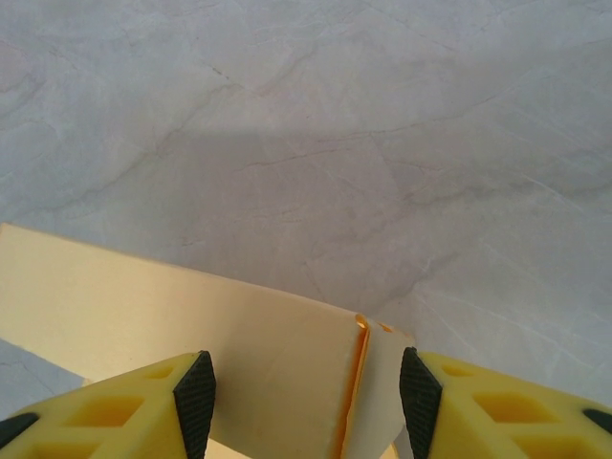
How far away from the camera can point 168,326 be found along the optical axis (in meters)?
0.106

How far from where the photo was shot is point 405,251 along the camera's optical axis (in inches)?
7.08

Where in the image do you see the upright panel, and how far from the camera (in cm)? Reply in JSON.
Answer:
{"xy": [239, 354], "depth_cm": 9.6}

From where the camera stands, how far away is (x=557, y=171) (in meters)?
0.160

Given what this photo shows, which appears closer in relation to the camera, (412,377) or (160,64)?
(412,377)

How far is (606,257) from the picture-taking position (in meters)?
0.148

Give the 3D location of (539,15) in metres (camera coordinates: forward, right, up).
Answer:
(0.172, 0.110, 0.099)

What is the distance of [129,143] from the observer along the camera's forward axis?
26.9cm

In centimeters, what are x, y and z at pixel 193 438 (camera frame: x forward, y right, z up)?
(7.8, -2.3, -4.3)

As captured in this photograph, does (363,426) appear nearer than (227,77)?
Yes

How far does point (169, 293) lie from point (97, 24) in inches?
11.98

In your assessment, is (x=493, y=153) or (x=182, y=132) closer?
(x=493, y=153)

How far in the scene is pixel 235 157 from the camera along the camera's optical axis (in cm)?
22.9

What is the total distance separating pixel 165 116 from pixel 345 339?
22.6 centimetres

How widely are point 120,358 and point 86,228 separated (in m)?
0.199

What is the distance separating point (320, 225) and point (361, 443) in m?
0.117

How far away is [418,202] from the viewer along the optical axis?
18.1 cm

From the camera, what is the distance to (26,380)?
0.275 meters
